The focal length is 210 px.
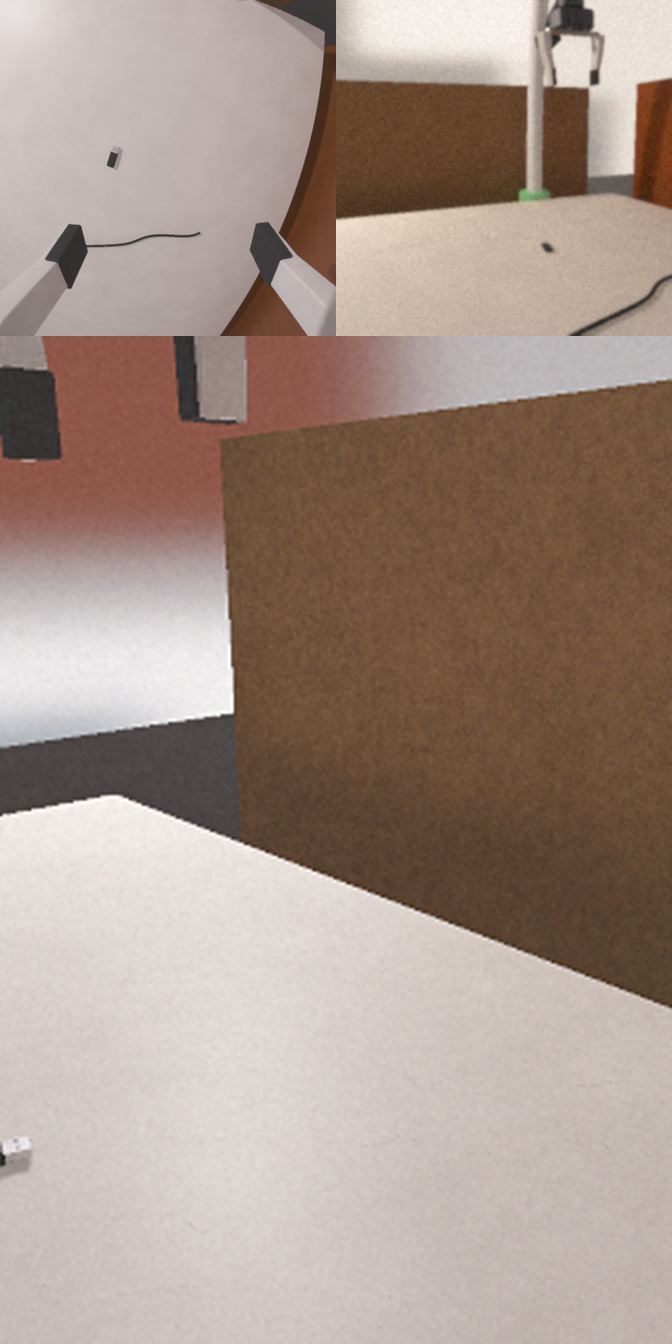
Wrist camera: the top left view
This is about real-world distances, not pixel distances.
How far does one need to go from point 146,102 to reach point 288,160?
0.33 meters

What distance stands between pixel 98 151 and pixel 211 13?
338mm

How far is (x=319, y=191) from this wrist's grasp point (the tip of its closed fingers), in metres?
0.52

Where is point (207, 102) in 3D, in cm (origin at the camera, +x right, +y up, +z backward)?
(7.2, 11.9, -36.6)

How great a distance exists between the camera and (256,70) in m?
0.35

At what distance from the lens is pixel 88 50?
321 mm

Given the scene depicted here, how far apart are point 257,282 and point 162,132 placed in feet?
2.19

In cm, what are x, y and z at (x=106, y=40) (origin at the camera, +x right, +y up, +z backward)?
(-11.1, 22.8, -31.7)

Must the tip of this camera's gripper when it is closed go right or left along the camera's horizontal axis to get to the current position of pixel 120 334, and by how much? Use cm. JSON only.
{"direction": "left", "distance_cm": 18.9}

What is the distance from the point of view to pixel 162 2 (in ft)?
0.97

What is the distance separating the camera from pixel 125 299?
21.23 inches

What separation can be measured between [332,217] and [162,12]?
57.5cm

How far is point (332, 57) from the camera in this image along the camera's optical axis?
385 millimetres

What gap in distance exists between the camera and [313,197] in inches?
18.45

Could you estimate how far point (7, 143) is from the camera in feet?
1.20

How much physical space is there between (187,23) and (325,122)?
425 millimetres

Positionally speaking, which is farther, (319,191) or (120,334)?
(120,334)

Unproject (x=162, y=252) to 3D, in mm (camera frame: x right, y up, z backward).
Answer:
(-13, -204, -478)

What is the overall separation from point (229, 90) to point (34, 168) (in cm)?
42.7

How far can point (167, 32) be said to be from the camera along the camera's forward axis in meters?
0.32

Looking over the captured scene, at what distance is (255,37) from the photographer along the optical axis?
0.33 meters
